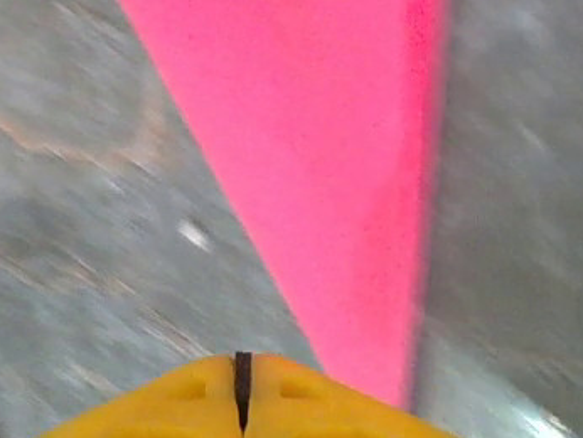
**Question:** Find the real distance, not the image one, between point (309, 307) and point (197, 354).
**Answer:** 3.7 centimetres

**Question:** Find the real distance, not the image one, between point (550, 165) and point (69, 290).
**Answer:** 13.3 centimetres

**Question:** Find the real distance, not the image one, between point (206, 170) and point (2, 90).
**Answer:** 8.7 centimetres

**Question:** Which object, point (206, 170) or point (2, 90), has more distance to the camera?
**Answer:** point (2, 90)

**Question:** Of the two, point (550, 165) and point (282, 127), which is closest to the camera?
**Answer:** point (550, 165)

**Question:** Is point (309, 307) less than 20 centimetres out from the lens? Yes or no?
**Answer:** yes

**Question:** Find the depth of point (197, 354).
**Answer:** 14.8 centimetres

